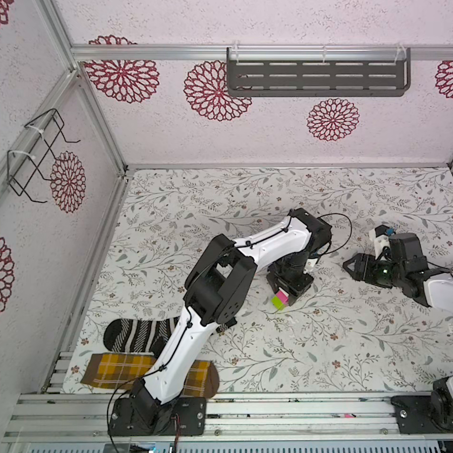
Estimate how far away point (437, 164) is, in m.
1.271
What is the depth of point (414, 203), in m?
1.142
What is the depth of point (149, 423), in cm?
64.7
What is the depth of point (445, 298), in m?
0.620
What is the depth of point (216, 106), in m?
1.105
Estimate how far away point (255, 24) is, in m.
0.907
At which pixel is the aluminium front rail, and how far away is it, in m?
(76, 419), 0.767 m
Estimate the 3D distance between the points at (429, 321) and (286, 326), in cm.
36.2
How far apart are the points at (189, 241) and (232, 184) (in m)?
0.258
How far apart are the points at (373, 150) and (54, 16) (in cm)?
101.1
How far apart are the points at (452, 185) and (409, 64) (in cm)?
47.8
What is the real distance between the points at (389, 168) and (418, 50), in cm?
42.0
